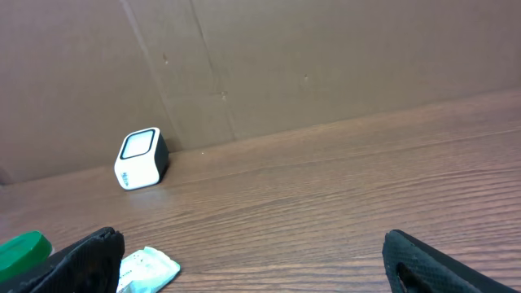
Gripper needs to face the green round lid. What's the shift across and up/down? I need it in inches. Tell me briefly. -> Getting the TCP in line with the green round lid takes 11in left and 7in down.
Is the green round lid still farther away than 2.5in along the line the tool tip is pointing? -> Yes.
